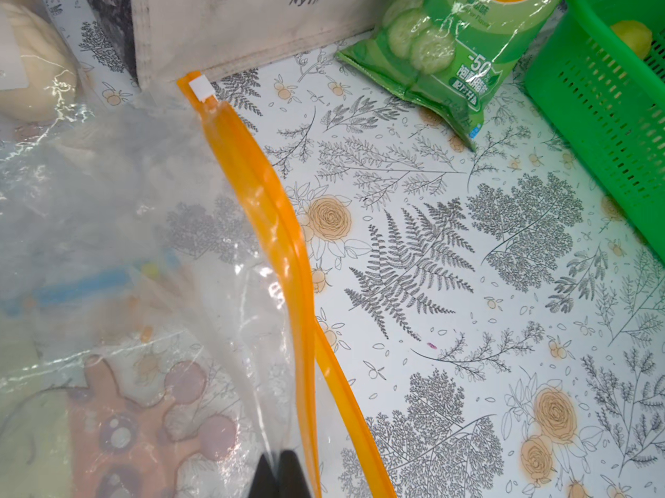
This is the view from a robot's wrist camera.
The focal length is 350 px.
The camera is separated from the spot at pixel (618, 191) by 436 millimetres.
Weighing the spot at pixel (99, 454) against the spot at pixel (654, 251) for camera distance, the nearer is the spot at pixel (99, 454).
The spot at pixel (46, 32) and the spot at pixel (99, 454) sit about 267 millimetres from each other.
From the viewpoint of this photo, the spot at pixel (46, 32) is 224 millimetres away.
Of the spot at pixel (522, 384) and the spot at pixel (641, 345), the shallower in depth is the spot at pixel (522, 384).
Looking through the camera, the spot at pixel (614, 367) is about 360 millimetres away.
